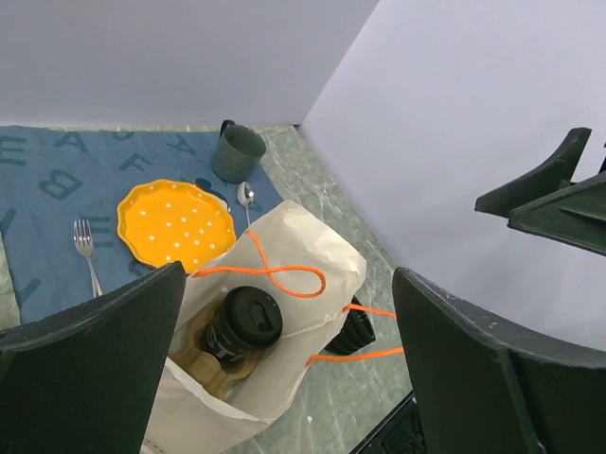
The distance between the lens and the point at (33,103) is 59.7 centimetres.
Depth comparison of the point at (343,156) and the point at (41,76): the farther is the point at (343,156).
Measured from the camera, the point at (567,270) sits behind the point at (276,354) by 21.2 centimetres.
